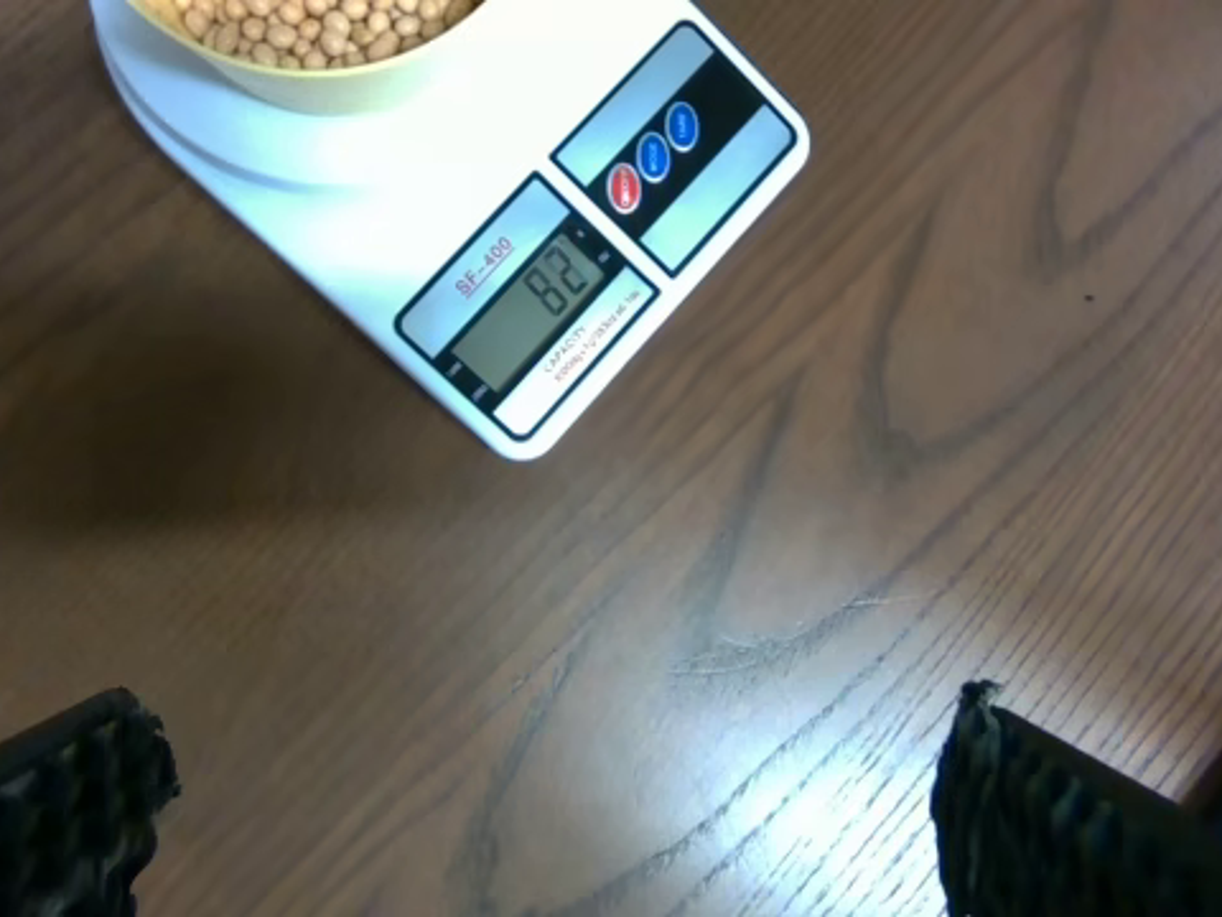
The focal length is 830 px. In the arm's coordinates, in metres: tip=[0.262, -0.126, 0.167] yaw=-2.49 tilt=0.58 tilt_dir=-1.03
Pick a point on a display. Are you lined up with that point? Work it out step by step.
Display: at (538, 304)
Spot straight below the gripper: (516, 628)
Error right in the picture: about 0.005 m
Error up in the picture: about 0.102 m
Picture right, in the arm's axes = (cos(yaw), sin(yaw)) = (cos(-2.49), sin(-2.49)) = (-0.795, -0.606)
Picture up, in the arm's axes = (-sin(yaw), cos(yaw)) = (0.606, -0.795)
Move = error right * picture right + error up * picture up = 0.005 * (-0.795, -0.606) + 0.102 * (0.606, -0.795) = (0.058, -0.084) m
New position = tip + move = (0.262, -0.126) + (0.058, -0.084) = (0.320, -0.210) m
Distance to move = sqrt(0.058^2 + (-0.084)^2) = 0.102 m
Lined up (within 0.02 m)? 0.102 >= 0.02, so no
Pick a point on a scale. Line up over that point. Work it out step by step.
Scale: at (505, 217)
Spot straight below the gripper: (516, 628)
Error right in the picture: about -0.007 m
Error up in the picture: about 0.128 m
Picture right, in the arm's axes = (cos(yaw), sin(yaw)) = (cos(-2.49), sin(-2.49)) = (-0.795, -0.606)
Picture up, in the arm's axes = (-sin(yaw), cos(yaw)) = (0.606, -0.795)
Move = error right * picture right + error up * picture up = -0.007 * (-0.795, -0.606) + 0.128 * (0.606, -0.795) = (0.083, -0.098) m
New position = tip + move = (0.262, -0.126) + (0.083, -0.098) = (0.345, -0.224) m
Distance to move = sqrt(0.083^2 + (-0.098)^2) = 0.128 m
Lined up before the move (within 0.02 m)? 0.128 >= 0.02, so no
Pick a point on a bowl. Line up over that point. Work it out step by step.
Bowl: at (367, 87)
Spot straight below the gripper: (516, 628)
Error right in the picture: about -0.042 m
Error up in the picture: about 0.144 m
Picture right, in the arm's axes = (cos(yaw), sin(yaw)) = (cos(-2.49), sin(-2.49)) = (-0.795, -0.606)
Picture up, in the arm's axes = (-sin(yaw), cos(yaw)) = (0.606, -0.795)
Move = error right * picture right + error up * picture up = -0.042 * (-0.795, -0.606) + 0.144 * (0.606, -0.795) = (0.121, -0.089) m
New position = tip + move = (0.262, -0.126) + (0.121, -0.089) = (0.383, -0.215) m
Distance to move = sqrt(0.121^2 + (-0.089)^2) = 0.150 m
Lined up before the move (within 0.02 m)? 0.150 >= 0.02, so no
